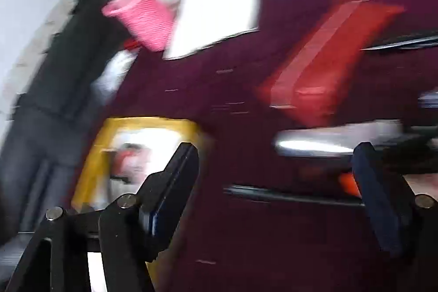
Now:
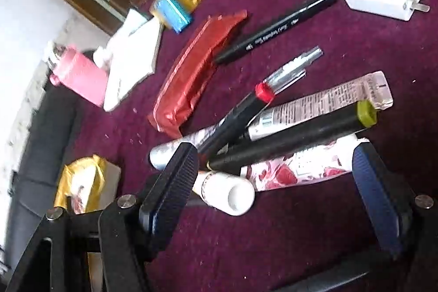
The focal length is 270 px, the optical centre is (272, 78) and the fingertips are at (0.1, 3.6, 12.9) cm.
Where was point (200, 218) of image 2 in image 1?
[364, 221]
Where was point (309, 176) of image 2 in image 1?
out of view
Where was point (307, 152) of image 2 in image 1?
out of view
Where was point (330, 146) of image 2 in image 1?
out of view
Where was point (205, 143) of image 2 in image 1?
[387, 145]
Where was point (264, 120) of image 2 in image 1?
out of view
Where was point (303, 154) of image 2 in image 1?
out of view
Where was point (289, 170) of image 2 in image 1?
out of view
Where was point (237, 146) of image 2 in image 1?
[421, 153]
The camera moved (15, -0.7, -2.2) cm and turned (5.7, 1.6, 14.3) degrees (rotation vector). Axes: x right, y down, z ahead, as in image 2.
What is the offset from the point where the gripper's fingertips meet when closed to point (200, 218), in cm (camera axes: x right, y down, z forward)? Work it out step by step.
Same point in image 1: (364, 221)
Lens distortion: too large to triangulate
Estimated depth: about 20.1 cm
Right of the camera: about -6.1 cm
Down from the camera: about 11.9 cm
From the fingertips = (right, down, depth) - fingertips = (-6.1, 11.9, 20.1) - (0.1, 3.6, 12.9) = (-6.2, 8.3, 7.2) cm
Between the fingers? no
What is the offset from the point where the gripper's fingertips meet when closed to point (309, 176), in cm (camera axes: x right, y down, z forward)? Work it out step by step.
Same point in image 1: out of view, so can't triangulate
Estimated depth: about 15.7 cm
Right of the camera: about 2.3 cm
Down from the camera: about 6.0 cm
From the fingertips = (right, down, depth) - fingertips = (2.3, 6.0, 15.7) - (0.1, 3.6, 12.9) = (2.2, 2.4, 2.8) cm
Between the fingers? no
